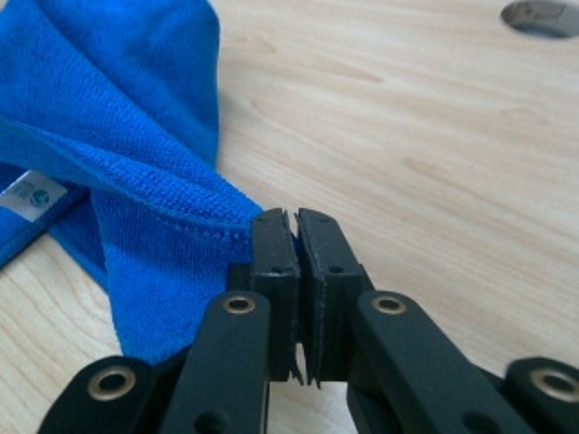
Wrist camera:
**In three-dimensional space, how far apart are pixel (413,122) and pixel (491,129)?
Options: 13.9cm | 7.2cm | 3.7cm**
3.7cm

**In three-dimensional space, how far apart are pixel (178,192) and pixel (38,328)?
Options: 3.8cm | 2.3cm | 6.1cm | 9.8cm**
9.8cm

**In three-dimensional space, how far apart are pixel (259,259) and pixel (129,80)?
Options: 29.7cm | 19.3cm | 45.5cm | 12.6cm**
12.6cm

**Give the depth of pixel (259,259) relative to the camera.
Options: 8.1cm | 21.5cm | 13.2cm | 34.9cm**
8.1cm

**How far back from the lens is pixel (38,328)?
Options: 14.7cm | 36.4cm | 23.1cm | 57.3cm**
14.7cm

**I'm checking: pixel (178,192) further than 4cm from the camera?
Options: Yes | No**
Yes

